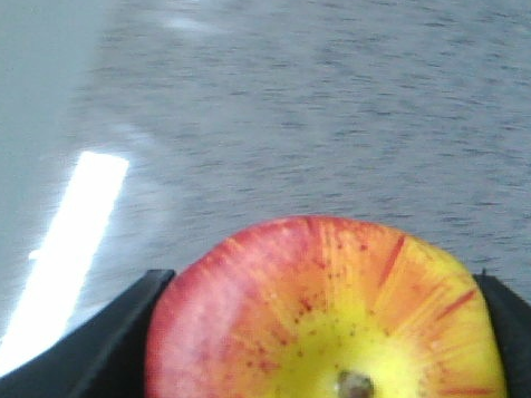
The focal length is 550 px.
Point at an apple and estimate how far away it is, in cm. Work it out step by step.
Position in the image: (321, 338)
Edges: (147, 338), (494, 338)
Apparent size = 494 - 147 = 347 px
Real size: about 5.9 cm
Depth = focal length * real size / apparent size = 550 * 5.9 / 347 = 9.4 cm
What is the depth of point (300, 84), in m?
0.253
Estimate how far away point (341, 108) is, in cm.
24.9
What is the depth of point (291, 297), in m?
0.091
